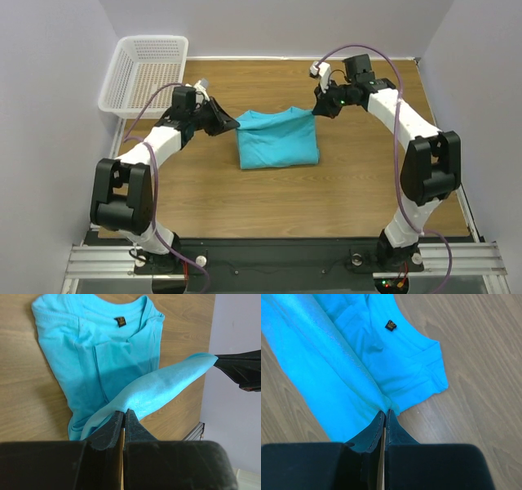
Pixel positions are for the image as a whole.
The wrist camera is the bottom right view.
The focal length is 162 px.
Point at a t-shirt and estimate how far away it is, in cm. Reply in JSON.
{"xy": [342, 367], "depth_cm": 15.4}
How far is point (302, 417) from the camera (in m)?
0.292
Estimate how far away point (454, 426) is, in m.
0.273
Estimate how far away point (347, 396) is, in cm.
22.8
